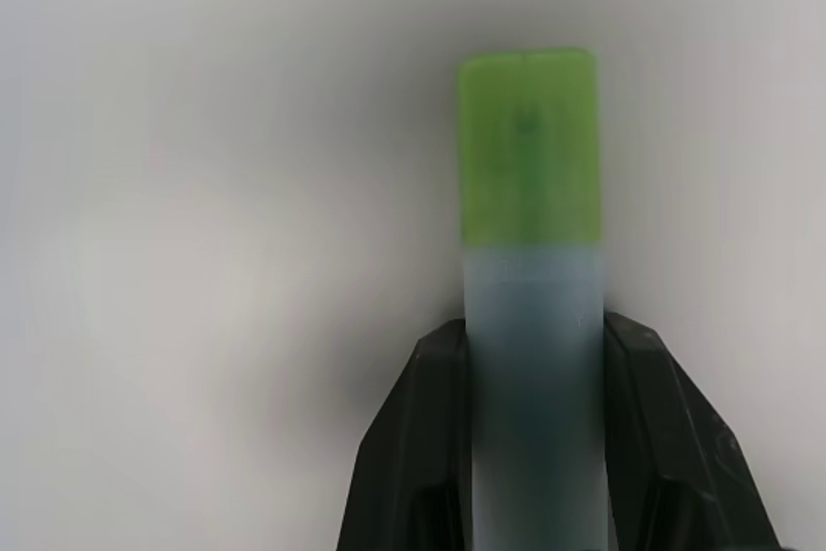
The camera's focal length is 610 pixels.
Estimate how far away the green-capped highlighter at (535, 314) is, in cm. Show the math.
True size ≈ 2.5 cm
Opposite edges: (466, 317), (602, 313)
Apparent size = √((602 - 466)² + (317 - 313)²) = 136 px
Distance = focal length × true size / apparent size = 610 × 2.5 / 136 = 11.2 cm
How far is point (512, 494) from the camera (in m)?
0.111
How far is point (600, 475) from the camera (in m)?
0.114
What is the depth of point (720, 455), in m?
0.082
